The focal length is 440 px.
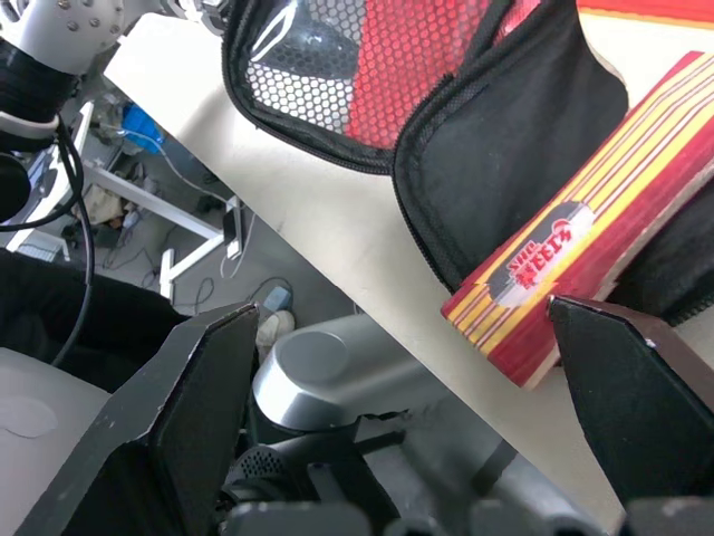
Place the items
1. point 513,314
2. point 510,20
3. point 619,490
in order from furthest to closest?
1. point 510,20
2. point 513,314
3. point 619,490

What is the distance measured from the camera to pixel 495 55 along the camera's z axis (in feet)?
0.482

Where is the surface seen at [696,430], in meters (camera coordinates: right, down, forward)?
(0.048, 0.023, 0.061)

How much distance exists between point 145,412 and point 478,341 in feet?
0.266

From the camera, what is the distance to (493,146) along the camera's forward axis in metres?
0.147

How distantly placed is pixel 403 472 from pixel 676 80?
3.073 feet

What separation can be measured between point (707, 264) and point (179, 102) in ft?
1.269

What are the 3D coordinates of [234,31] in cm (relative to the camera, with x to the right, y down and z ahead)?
(-5.4, -11.0, 20.3)

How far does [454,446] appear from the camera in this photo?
2.882 ft

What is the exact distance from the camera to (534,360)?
0.354ft

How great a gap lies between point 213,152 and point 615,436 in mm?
293

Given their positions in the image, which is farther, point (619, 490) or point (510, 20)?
point (510, 20)

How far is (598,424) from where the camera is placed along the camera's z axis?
0.083 metres

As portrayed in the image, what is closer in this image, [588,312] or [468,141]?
[588,312]

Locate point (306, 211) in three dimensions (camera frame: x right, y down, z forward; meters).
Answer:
(-0.023, -0.028, 0.223)

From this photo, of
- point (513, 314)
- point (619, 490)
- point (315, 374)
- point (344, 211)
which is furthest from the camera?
point (315, 374)

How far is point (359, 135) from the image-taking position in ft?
0.626

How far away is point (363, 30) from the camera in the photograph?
0.606 feet

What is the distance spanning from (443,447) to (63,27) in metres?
0.887

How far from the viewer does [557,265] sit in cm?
10.7

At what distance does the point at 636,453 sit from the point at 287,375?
0.985 feet

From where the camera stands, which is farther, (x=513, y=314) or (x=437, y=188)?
(x=437, y=188)

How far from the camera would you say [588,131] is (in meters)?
0.131
